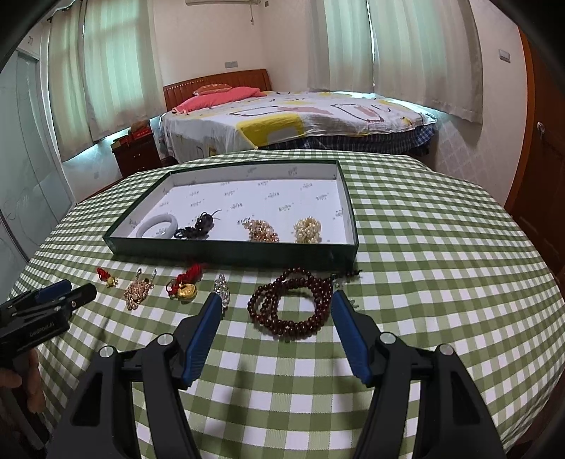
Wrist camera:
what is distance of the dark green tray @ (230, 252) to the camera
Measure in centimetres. Close to 21.0 centimetres.
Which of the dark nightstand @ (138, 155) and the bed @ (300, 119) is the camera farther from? The dark nightstand is more distant.
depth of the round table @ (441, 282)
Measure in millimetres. 174 millimetres or so.
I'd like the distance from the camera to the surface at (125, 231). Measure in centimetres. Approximately 28.5 centimetres.
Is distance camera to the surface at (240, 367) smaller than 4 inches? nope
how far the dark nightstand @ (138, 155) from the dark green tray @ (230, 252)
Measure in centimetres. The distance is about 218.9 centimetres.
